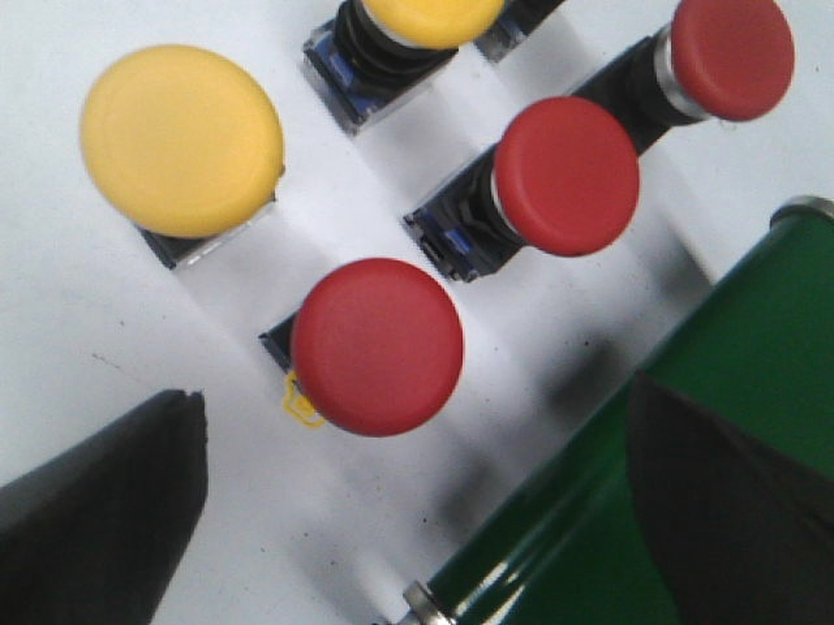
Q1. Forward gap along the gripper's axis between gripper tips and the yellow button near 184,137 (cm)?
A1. 3.3 cm or so.

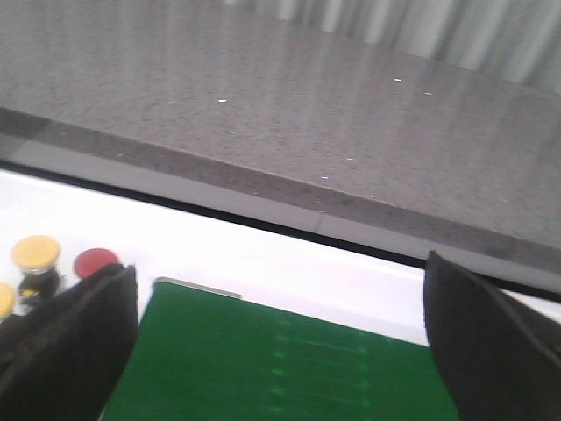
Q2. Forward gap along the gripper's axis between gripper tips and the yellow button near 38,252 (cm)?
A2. 24.4 cm or so.

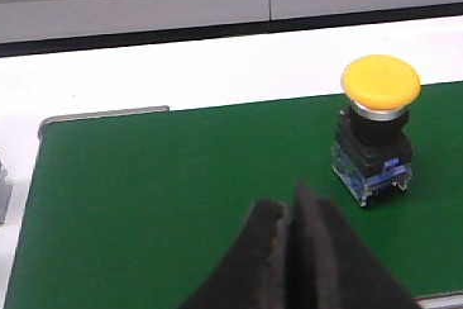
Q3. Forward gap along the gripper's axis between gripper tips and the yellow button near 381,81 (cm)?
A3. 19.1 cm or so.

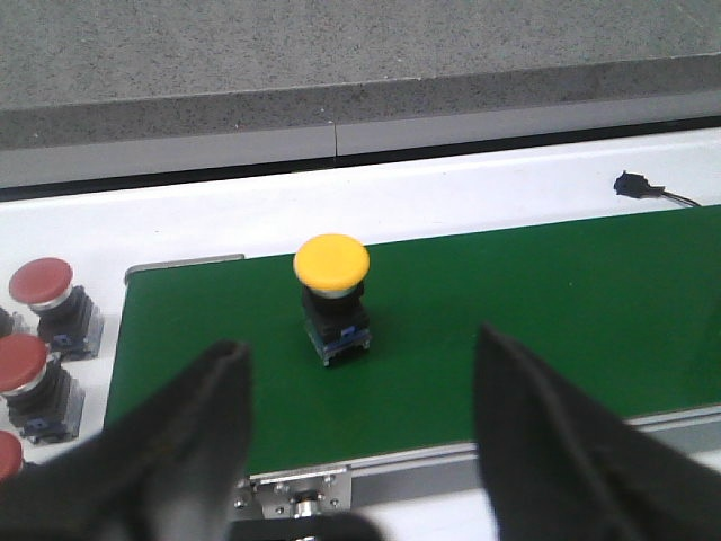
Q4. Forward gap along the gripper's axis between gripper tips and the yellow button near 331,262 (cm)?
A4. 16.0 cm or so.

